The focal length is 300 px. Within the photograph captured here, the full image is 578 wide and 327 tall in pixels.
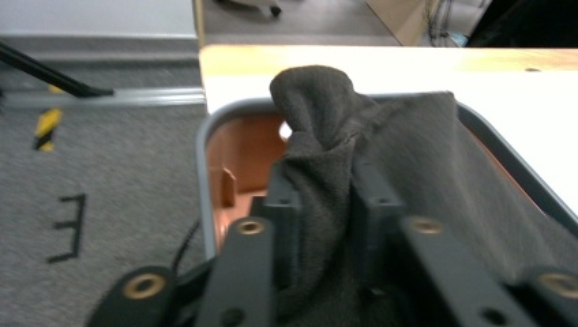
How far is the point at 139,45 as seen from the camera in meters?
1.274

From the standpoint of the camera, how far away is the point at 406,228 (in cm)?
6.9

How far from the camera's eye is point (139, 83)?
3.880ft

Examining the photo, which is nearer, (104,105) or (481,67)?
(481,67)

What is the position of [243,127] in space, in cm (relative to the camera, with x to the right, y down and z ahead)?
(-2.9, -2.3, 18.4)

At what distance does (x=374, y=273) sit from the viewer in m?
0.078

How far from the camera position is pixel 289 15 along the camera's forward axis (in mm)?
1728

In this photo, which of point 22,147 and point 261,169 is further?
point 22,147

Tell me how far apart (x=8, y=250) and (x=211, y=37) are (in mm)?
1155

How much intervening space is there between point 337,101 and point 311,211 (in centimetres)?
5.5

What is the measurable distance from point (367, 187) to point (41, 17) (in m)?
1.466

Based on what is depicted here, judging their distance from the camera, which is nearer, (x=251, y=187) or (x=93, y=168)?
(x=251, y=187)

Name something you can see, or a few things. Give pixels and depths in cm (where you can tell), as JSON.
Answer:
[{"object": "dark grey knit cloth", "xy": [423, 164]}, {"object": "grey-rimmed orange plastic bin", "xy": [205, 164], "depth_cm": 14.4}]

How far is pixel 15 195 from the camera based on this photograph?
2.748ft

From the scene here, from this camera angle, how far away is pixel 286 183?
0.091 metres

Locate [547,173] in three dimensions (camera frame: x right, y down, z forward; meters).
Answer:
(0.280, 0.011, 0.318)

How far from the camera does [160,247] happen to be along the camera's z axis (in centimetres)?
81.2

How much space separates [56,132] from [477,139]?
1.206 m
